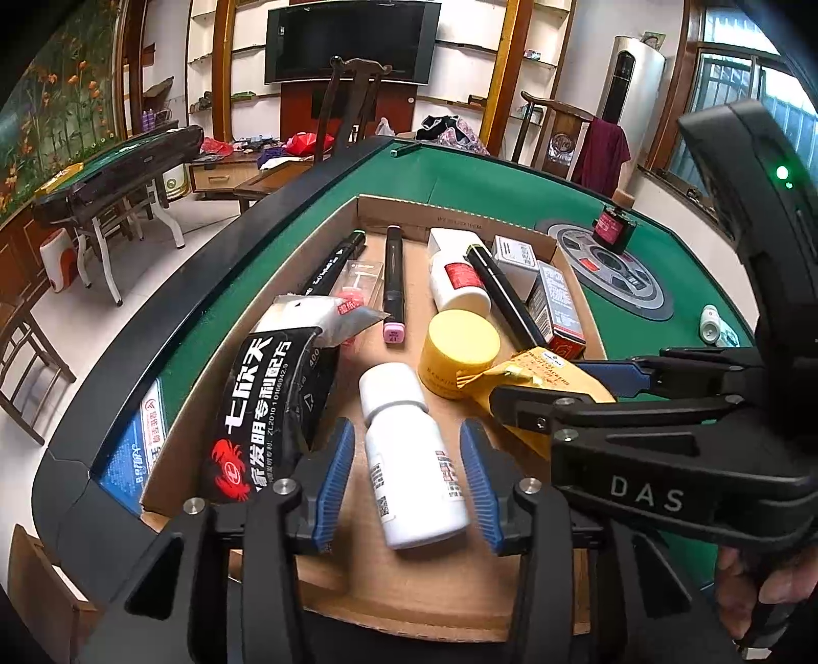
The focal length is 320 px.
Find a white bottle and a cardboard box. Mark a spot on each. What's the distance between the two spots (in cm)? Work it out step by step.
White bottle: pixel (418, 496), depth ≈ 10.1 cm
Cardboard box: pixel (447, 591), depth ≈ 10.2 cm
Gap in the image plane ≈ 5.2 cm
Depth gap = 10.2 − 10.1 = 0.1 cm
Distance = √(gap in the image plane² + depth gap²) = √(5.2² + 0.1²) = 5.2 cm
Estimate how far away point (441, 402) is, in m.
0.166
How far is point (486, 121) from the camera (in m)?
1.699
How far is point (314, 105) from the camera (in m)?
1.772
